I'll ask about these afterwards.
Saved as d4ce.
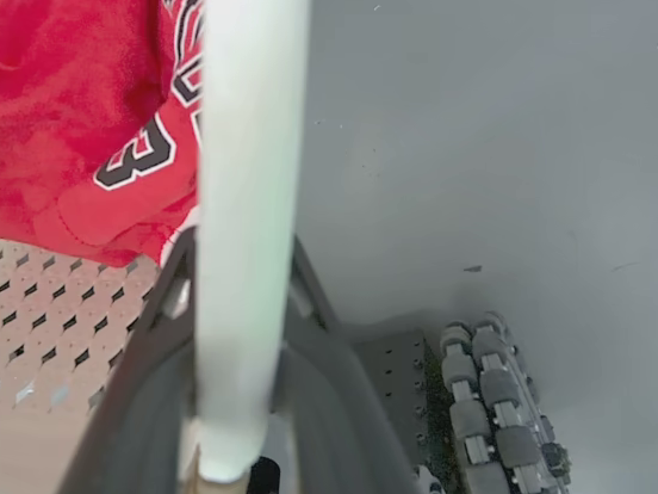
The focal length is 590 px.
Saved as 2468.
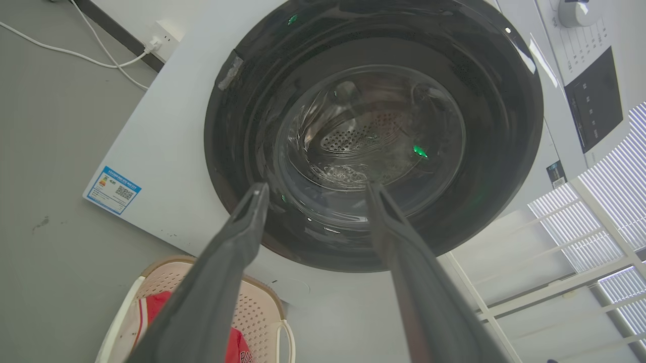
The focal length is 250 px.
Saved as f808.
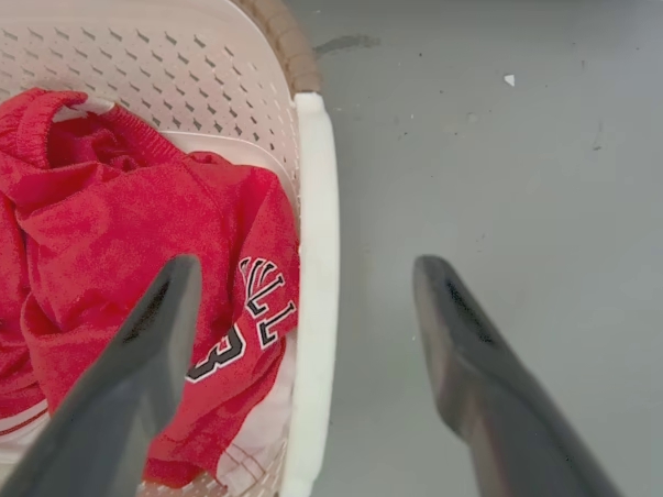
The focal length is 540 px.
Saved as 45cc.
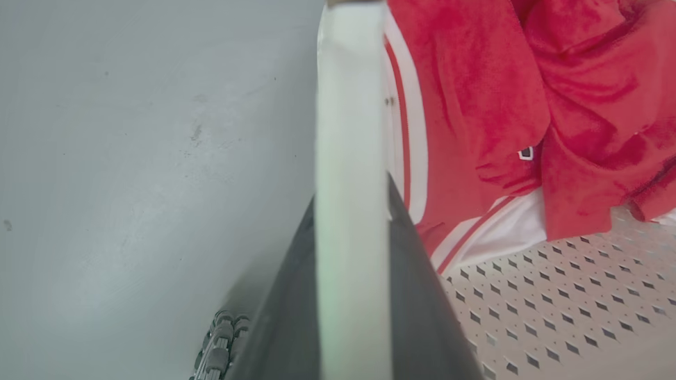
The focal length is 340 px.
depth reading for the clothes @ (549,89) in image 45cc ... 7.1 inches
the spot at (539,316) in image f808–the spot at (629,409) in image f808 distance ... 2.5 inches
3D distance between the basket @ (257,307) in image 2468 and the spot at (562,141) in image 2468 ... 27.0 inches
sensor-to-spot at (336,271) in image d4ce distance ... 10.2 inches
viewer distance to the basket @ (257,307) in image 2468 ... 21.4 inches
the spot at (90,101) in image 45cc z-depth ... 8.0 inches
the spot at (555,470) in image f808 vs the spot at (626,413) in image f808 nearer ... the spot at (555,470) in image f808
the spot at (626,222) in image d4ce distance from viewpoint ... 9.3 inches
